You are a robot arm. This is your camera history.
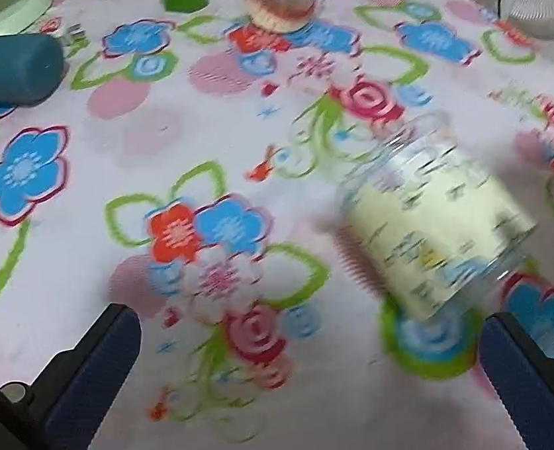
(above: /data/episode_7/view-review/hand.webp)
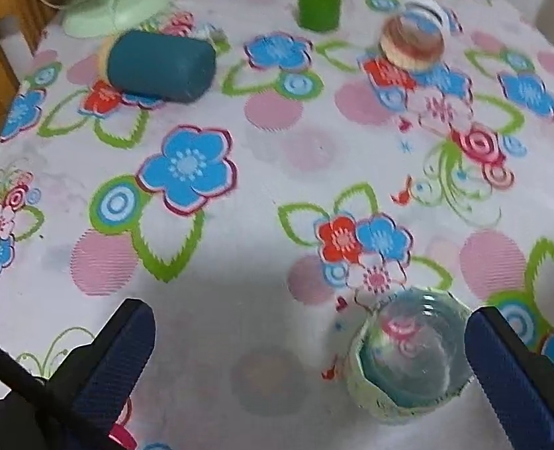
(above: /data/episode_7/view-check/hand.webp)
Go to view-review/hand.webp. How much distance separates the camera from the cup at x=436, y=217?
~0.148 metres.
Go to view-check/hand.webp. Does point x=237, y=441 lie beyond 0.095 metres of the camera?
Yep.
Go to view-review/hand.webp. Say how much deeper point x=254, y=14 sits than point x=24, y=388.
~0.268 metres.
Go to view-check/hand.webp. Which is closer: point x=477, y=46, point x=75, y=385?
Point x=75, y=385.
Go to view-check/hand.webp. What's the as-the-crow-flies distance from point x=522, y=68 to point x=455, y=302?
~0.372 metres.
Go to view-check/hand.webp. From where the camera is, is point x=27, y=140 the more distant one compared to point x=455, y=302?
Yep.
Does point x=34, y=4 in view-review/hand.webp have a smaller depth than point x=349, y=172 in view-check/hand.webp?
Nope.
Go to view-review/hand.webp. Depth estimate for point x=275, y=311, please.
~0.193 metres.
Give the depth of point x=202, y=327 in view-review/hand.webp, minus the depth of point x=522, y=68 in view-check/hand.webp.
-0.211 metres.
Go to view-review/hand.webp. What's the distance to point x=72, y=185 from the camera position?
~0.243 metres.
